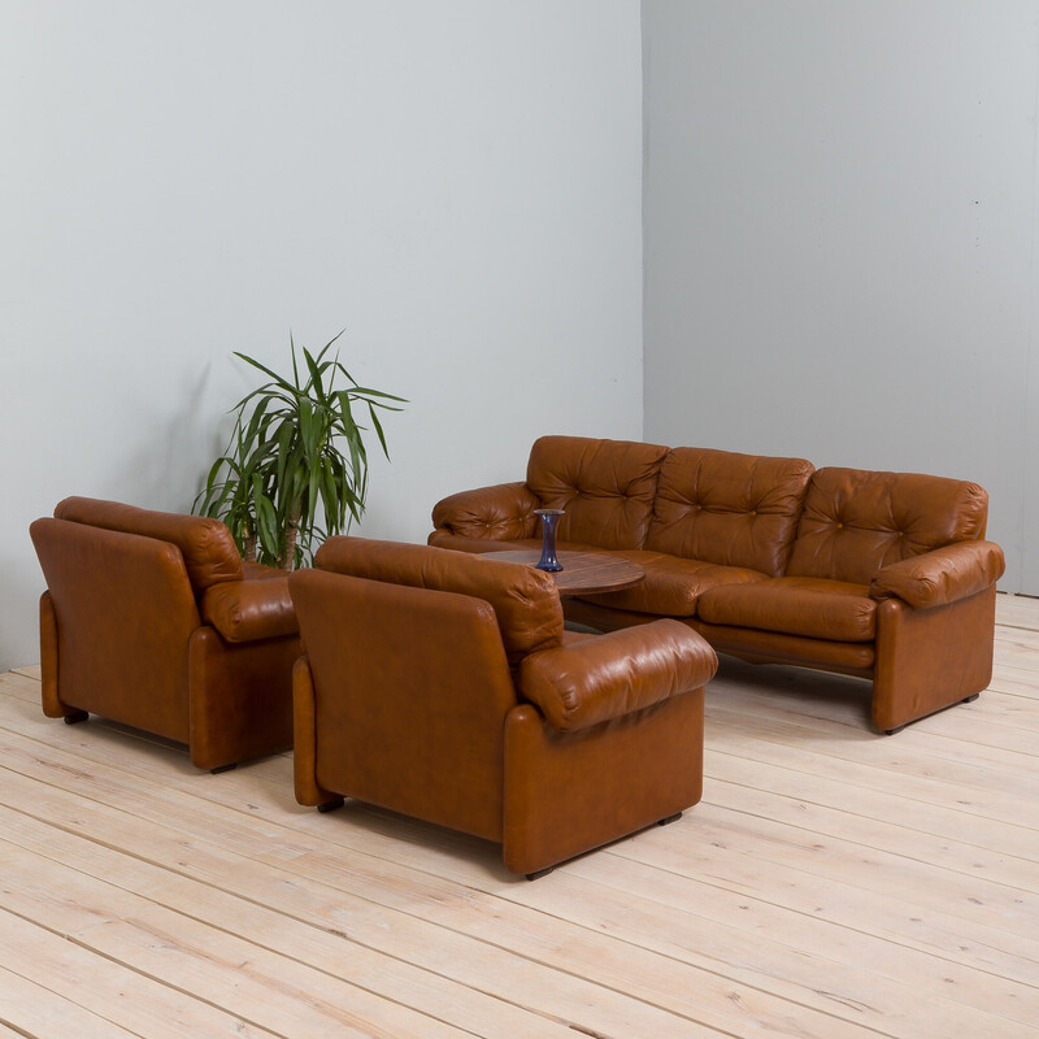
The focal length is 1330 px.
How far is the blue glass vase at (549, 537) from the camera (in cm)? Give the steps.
Opposite edges: (550, 508), (550, 573)
Actual size ≈ 23.7 cm
Size in the image = 573 - 508 = 65 px
Distance from the camera = focal length * actual size / size in the image = 1330 * 23.7 / 65 = 484.9 cm
